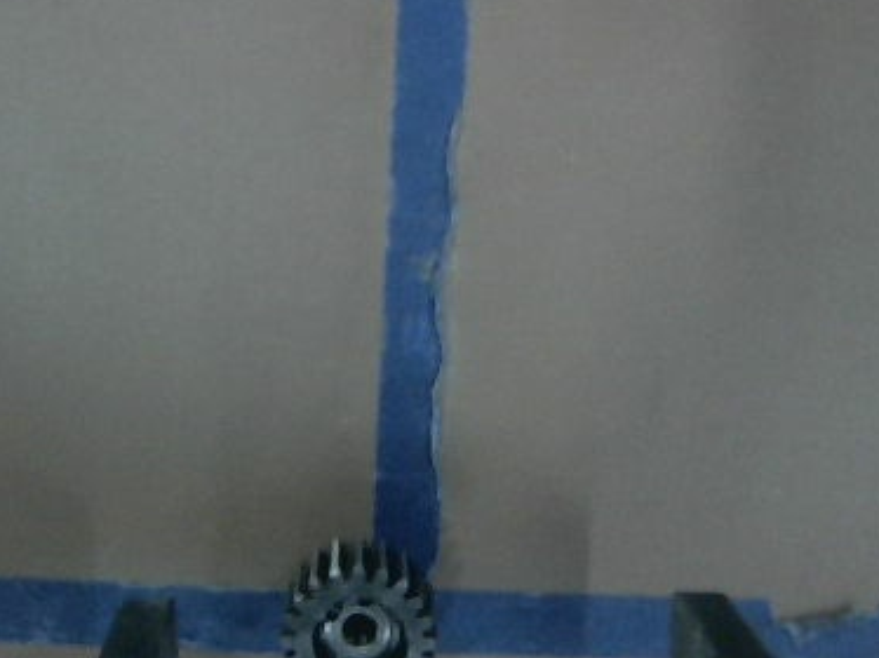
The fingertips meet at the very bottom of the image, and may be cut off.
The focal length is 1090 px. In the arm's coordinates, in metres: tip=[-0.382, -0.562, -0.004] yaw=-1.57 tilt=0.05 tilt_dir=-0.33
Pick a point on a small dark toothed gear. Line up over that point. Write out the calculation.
Small dark toothed gear: pixel (358, 628)
Going straight down, the gripper lands at: (419, 641)
Error right in the image: about -0.009 m
Error up in the image: about 0.003 m
Image right, in the arm's axes = (cos(yaw), sin(yaw)) = (cos(-1.57), sin(-1.57)) = (0.001, -1.000)
Image up, in the arm's axes = (-sin(yaw), cos(yaw)) = (1.000, 0.001)
Move = error right * image right + error up * image up = -0.009 * (0.001, -1.000) + 0.003 * (1.000, 0.001) = (0.003, 0.009) m
Goal = tip + move = (-0.382, -0.562) + (0.003, 0.009) = (-0.379, -0.553) m
Length of the move = sqrt(0.003^2 + 0.009^2) = 0.009 m
Lined up already (within 0.02 m)? 0.009 < 0.02, so yes
